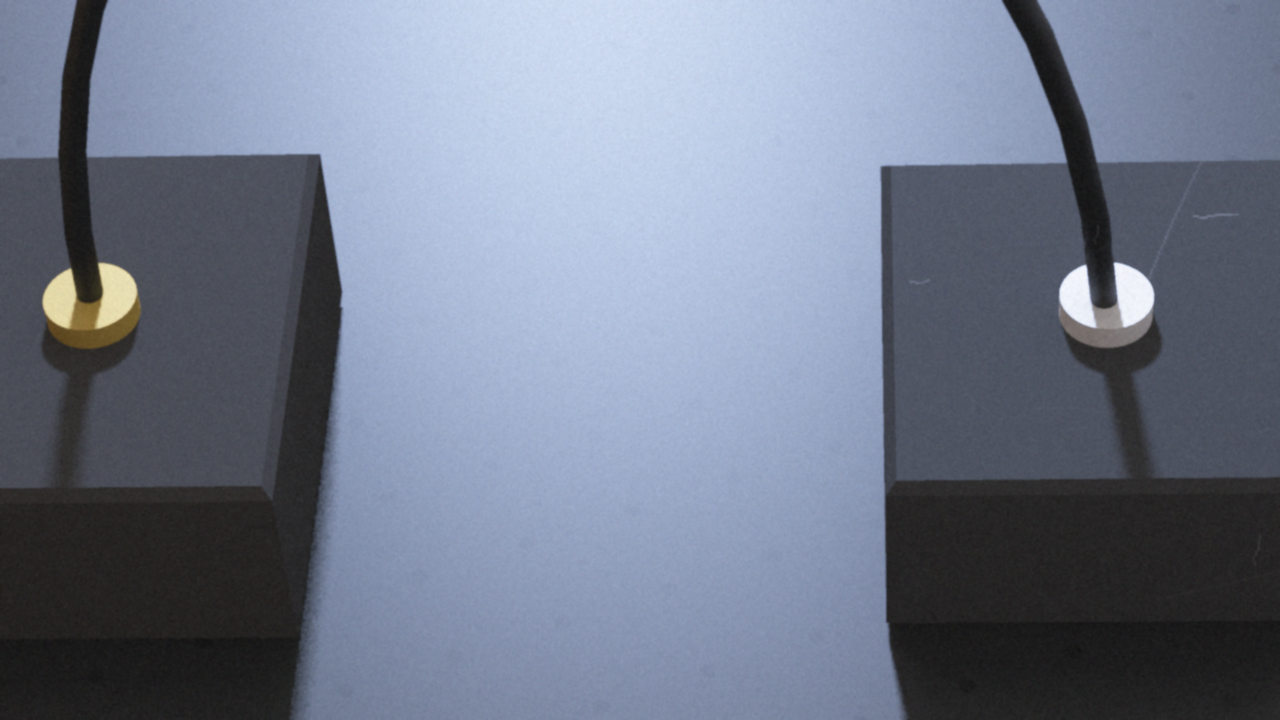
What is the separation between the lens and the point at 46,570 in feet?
2.208

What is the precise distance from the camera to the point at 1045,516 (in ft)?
2.152

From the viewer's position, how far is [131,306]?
68.3 centimetres

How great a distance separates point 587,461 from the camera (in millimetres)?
714

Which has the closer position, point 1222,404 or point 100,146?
point 1222,404

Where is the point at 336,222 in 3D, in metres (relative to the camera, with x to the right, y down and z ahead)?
(-0.064, -0.029, 0.764)

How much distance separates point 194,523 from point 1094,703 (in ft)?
0.550

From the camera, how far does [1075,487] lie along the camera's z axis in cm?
65.1

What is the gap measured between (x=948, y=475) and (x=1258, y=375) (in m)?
0.062

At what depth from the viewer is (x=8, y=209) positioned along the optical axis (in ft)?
2.329

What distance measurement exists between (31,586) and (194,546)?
0.034 metres

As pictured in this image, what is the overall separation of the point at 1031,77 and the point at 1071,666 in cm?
16.2

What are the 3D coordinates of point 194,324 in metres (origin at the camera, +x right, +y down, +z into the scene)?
(-0.084, -0.007, 0.685)

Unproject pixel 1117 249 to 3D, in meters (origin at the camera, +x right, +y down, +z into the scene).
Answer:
(0.091, -0.021, 0.690)

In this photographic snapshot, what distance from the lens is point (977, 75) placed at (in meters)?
0.785

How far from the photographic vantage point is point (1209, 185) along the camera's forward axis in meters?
0.701

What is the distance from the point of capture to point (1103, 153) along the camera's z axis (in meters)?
0.766

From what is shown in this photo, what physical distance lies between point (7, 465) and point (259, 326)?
0.055 metres

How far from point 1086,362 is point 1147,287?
19 mm

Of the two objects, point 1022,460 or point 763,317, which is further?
point 763,317
